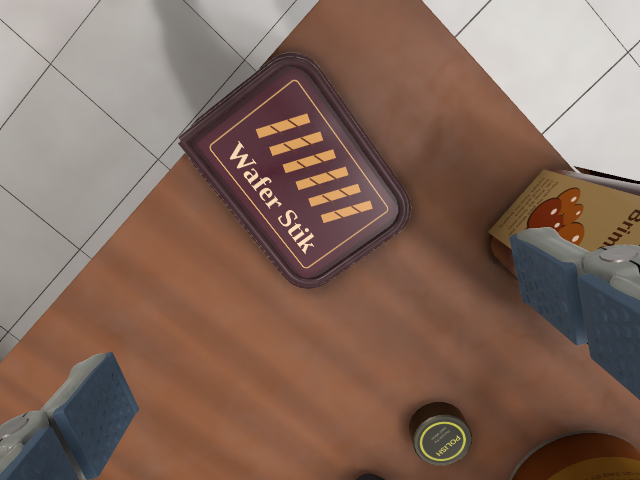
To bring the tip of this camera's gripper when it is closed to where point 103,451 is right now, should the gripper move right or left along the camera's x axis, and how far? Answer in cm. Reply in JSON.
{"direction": "left", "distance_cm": 6.4}

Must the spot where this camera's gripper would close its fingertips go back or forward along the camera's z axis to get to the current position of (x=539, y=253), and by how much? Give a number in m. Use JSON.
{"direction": "back", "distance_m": 0.027}

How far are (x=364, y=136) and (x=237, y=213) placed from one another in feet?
0.378

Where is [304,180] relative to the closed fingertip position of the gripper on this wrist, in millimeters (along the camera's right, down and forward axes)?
(-11, -76, 214)

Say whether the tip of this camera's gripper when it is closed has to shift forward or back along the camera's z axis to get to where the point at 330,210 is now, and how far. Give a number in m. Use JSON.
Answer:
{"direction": "forward", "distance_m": 0.221}

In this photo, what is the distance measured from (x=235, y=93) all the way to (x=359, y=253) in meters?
0.155

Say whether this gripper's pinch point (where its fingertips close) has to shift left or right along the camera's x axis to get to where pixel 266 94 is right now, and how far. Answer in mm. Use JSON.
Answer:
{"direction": "left", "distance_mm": 39}

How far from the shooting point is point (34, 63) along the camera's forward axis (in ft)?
3.555

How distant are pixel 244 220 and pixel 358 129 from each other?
4.44 inches

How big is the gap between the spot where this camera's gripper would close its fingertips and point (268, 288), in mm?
260

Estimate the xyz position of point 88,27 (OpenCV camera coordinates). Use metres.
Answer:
(-0.503, -0.462, 1.066)

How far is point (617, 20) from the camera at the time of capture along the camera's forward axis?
107.9 cm

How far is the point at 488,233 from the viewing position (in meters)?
0.414

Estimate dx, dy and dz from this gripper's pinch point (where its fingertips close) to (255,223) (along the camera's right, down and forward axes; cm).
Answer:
(-5.0, -4.2, 22.3)

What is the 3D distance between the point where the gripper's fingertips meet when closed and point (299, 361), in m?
0.288

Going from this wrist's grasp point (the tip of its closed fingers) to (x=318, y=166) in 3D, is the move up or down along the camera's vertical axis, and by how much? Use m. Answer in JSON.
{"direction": "up", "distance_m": 0.086}

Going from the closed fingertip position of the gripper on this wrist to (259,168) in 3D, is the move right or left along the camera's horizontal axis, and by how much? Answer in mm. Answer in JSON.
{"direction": "left", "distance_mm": 46}

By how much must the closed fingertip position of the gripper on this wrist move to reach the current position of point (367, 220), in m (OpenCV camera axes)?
(0.039, -0.045, 0.224)

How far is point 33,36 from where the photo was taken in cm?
106.9

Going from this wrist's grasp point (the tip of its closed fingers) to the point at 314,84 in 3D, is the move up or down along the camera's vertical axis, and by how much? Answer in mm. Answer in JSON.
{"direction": "up", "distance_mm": 145}
